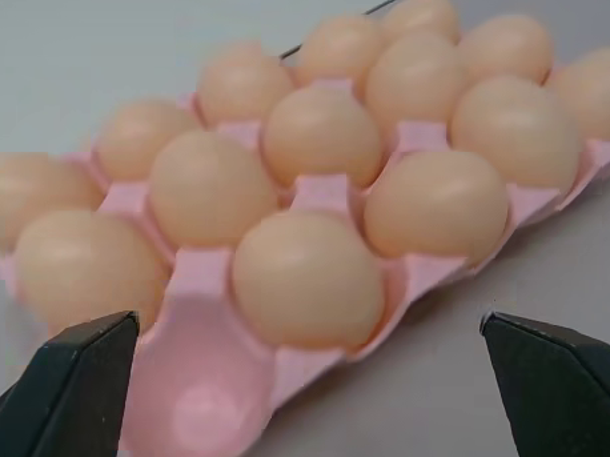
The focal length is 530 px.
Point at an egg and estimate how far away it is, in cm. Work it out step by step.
Position in the image: (306, 280)
Edges: (232, 279), (382, 279)
Size in the image = 382 - 232 = 150 px
Physical size ≈ 4.1 cm
Depth = focal length * physical size / size in the image = 530 * 4.1 / 150 = 14.5 cm
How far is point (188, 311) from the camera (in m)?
0.15
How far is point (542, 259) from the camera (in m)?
0.18
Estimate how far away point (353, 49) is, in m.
0.21
